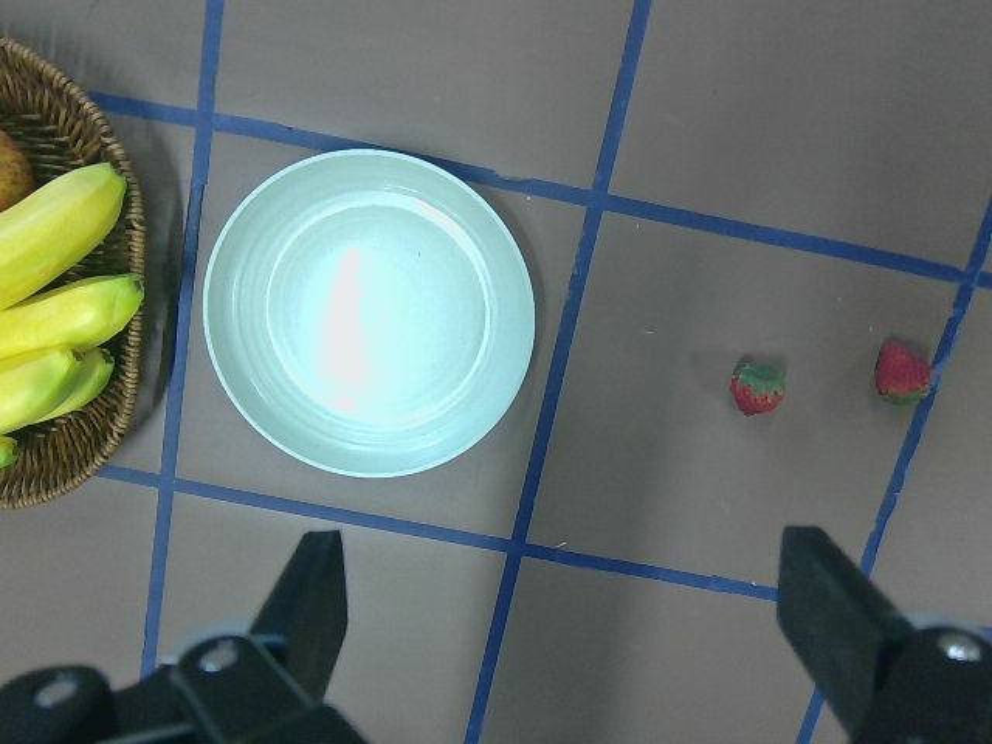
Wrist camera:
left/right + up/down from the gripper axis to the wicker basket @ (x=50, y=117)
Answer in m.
left: 0.28 metres, up: 0.13 metres
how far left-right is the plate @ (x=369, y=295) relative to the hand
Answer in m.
left: 0.10 metres
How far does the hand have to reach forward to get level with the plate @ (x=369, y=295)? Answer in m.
about 0.29 metres
